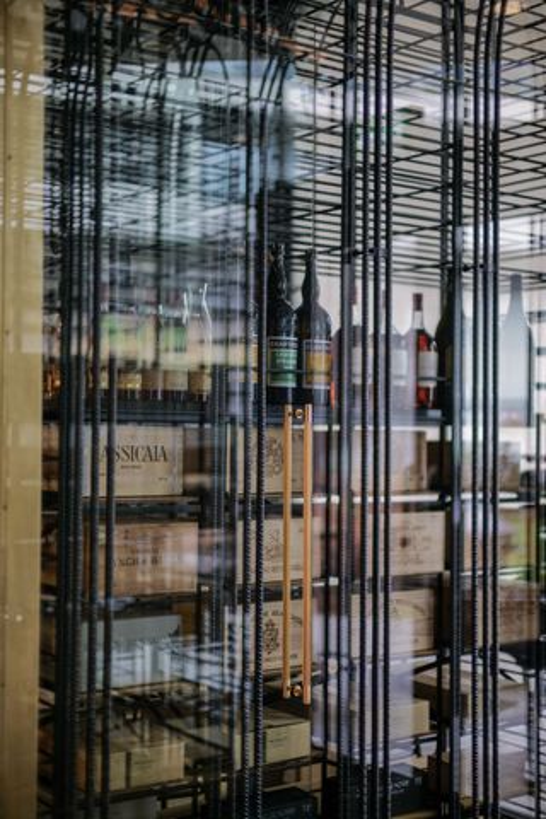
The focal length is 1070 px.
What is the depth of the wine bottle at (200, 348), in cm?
183.4
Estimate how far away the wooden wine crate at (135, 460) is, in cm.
177.1
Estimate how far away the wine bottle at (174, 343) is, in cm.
181.5
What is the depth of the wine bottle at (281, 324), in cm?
197.2
